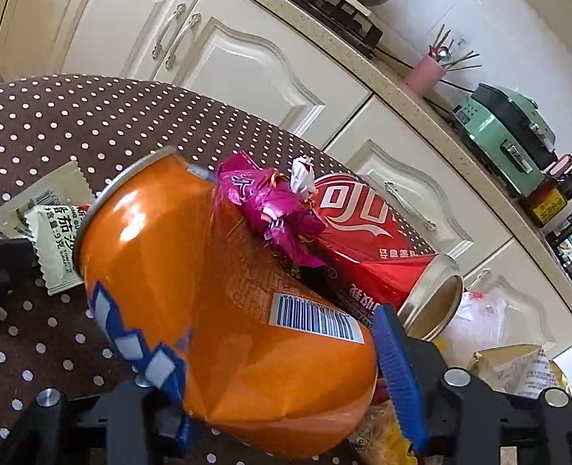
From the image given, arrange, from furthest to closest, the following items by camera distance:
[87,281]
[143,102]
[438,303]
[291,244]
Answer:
1. [143,102]
2. [438,303]
3. [291,244]
4. [87,281]

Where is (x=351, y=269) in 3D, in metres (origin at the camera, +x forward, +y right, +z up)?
(0.157, 0.030, -0.017)

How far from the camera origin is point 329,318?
118 millimetres

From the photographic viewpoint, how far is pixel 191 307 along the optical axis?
3.04 inches

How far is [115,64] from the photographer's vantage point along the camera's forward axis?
2.416ft

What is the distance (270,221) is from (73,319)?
87 millimetres

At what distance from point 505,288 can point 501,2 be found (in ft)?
3.019

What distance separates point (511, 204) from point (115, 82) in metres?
0.698

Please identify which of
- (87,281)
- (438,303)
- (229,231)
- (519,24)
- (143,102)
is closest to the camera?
(87,281)

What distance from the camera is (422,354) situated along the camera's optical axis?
0.285 ft

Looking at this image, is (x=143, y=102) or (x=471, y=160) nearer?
(x=143, y=102)

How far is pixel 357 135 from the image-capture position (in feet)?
2.098

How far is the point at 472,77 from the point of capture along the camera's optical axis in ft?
3.144

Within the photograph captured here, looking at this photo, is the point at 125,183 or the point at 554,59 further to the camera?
the point at 554,59

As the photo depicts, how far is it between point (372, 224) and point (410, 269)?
0.191 feet

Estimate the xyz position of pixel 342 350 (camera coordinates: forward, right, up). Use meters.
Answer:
(0.105, 0.017, -0.037)

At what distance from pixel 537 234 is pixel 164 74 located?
0.922 metres

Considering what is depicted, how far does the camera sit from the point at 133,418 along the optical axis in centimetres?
6.5

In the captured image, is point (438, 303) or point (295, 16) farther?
point (295, 16)

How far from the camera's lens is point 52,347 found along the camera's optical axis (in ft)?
0.328

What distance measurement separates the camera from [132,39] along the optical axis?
69.0 centimetres

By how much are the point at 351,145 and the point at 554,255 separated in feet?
2.116

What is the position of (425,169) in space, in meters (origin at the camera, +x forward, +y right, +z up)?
(0.624, 0.265, 0.120)
